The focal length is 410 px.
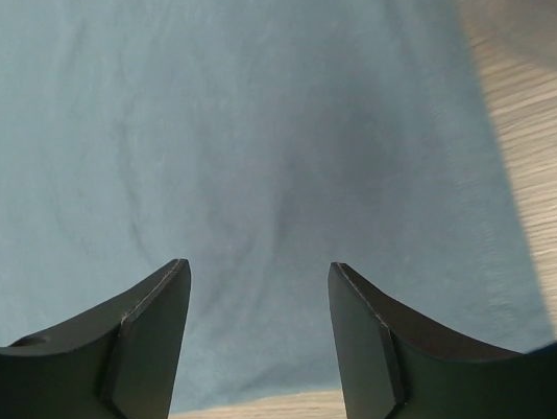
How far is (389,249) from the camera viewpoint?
20.9cm

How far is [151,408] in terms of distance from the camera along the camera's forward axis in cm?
10.0

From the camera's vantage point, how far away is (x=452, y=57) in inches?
7.45

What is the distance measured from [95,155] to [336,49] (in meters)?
0.172

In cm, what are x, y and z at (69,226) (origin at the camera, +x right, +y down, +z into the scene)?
(-15.2, 1.2, 28.9)

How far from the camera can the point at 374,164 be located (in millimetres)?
207

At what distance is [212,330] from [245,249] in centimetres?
6.0

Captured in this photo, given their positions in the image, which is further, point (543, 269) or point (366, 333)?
point (543, 269)

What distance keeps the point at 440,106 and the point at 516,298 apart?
0.096 metres

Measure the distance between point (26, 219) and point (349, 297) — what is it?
0.288m

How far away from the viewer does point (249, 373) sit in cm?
24.9

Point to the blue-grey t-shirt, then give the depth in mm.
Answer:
[243, 127], 231 mm

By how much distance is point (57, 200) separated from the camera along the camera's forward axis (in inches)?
11.42

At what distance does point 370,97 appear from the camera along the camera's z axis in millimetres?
204

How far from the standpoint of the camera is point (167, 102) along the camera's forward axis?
0.810ft

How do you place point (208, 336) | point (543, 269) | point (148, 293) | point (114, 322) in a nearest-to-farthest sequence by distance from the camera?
1. point (114, 322)
2. point (148, 293)
3. point (543, 269)
4. point (208, 336)

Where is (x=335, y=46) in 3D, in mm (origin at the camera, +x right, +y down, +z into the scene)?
(28, -81, 207)

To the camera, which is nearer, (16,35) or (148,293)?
(148,293)
